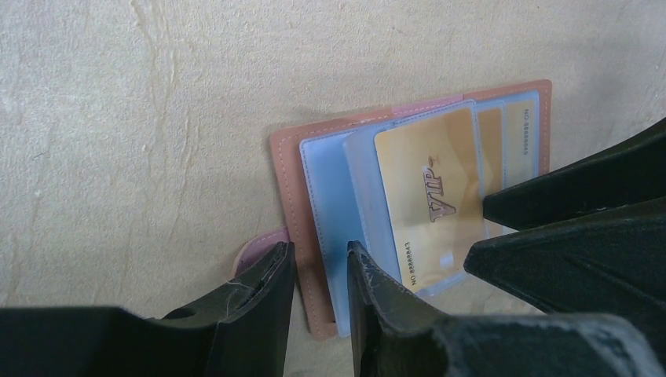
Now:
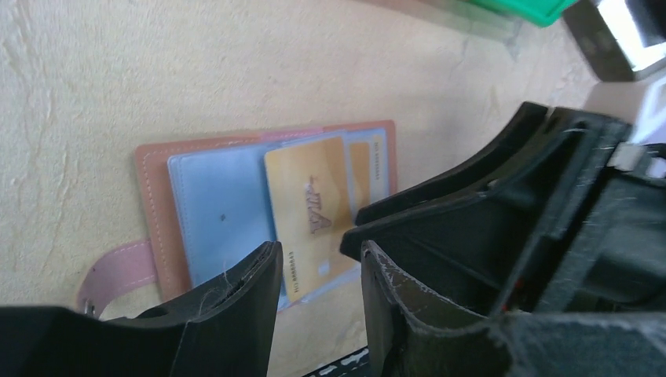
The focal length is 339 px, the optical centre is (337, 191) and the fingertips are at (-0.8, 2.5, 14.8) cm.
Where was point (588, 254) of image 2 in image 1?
out of view
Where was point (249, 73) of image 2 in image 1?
[371, 22]
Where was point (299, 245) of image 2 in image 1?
[417, 235]
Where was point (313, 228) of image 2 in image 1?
[434, 216]
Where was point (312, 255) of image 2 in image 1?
[433, 246]
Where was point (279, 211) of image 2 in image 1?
[393, 199]
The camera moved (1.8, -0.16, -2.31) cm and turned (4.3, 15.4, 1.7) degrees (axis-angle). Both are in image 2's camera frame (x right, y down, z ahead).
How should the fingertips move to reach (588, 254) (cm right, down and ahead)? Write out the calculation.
In image 1: out of view, so can't triangulate
Depth by eye ≈ 13.3 cm
Right of the camera ≈ 10.0 cm
Down from the camera ≈ 2.5 cm
From the fingertips = (right, down, depth) - fingertips = (10.0, 2.5, 13.3) - (-0.8, 2.5, 14.8) = (10.8, 0.0, -1.5) cm
Between the fingers? no
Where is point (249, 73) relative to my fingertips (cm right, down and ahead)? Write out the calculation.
In image 1: (371, 22)
Lens distortion: small
Corrected for the turn = (371, 22) rotated by (-4.3, -15.4, -1.7) degrees = (275, 52)
Shift in x = 275 - 249 = 26 px
Pixels from centre = 275 - 337 = -62 px
Depth = (focal length · move right - pixels from centre · move ahead) / shift = (339 · 1.8 - (-62) · (-2.31)) / 26 = (610.2 - 143.22) / 26 = 466.98 / 26 = 18.0 cm
Right of the camera = (x - centre x) · depth / focal length = (249 - 337) · 18.0 / 339 = -4.7 cm
Down from the camera = (y - centre y) · depth / focal length = (73 - 191) · 18.0 / 339 = -6.3 cm
From the fingertips = (right, down, depth) - fingertips = (-4.7, -6.3, 18.0) - (-0.8, 2.5, 14.8) = (-3.9, -8.8, 3.2) cm
Between the fingers? no
